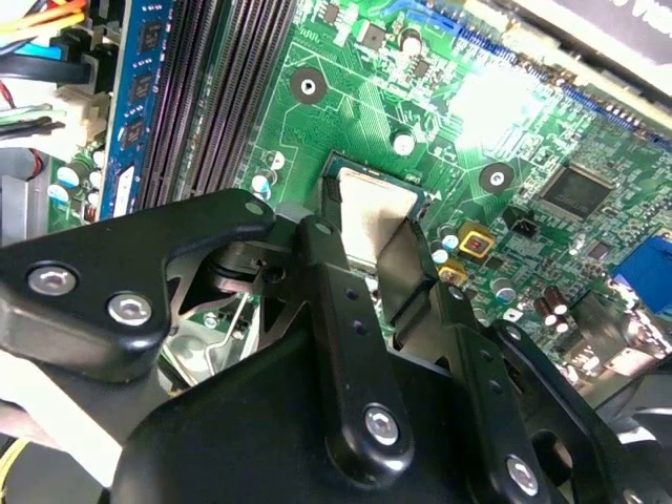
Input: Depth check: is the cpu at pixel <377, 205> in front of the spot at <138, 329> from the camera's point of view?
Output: No.
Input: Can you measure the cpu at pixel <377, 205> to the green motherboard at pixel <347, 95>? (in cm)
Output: About 4.0 centimeters.
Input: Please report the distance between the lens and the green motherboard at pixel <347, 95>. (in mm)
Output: About 138 millimeters.
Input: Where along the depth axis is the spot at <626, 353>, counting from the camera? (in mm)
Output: About 151 millimeters.
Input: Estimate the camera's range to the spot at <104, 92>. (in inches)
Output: About 5.3 inches.
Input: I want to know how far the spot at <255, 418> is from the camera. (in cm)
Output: About 6.3 centimeters.
